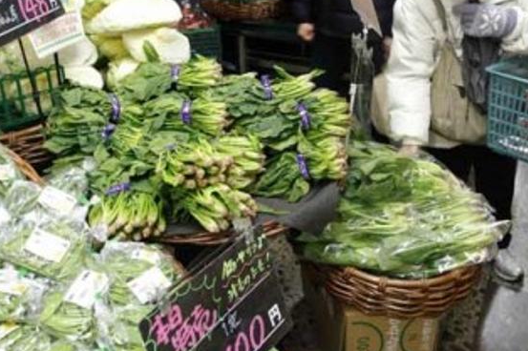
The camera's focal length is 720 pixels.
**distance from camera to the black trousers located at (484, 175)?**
Approximately 2.6 m.

